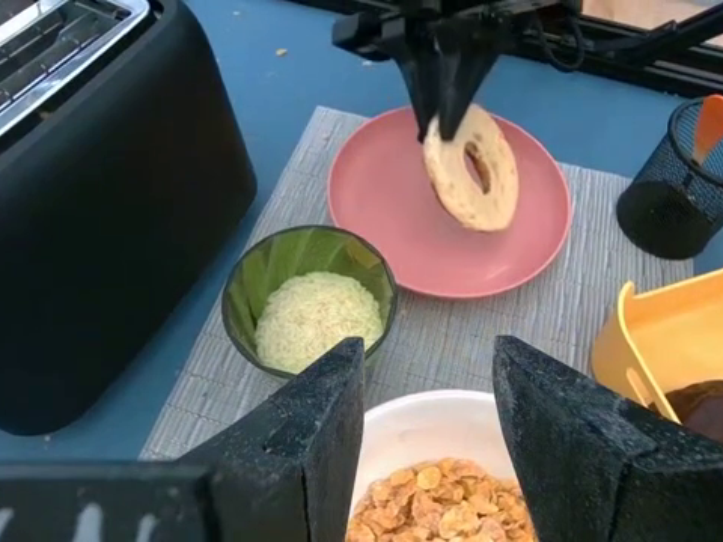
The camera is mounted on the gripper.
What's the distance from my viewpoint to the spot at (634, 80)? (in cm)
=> 51 cm
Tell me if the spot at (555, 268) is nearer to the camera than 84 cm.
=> yes
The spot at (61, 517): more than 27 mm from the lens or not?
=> yes
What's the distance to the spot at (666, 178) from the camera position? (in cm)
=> 36 cm
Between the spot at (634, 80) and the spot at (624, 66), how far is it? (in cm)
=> 2 cm
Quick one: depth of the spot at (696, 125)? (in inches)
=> 14 in
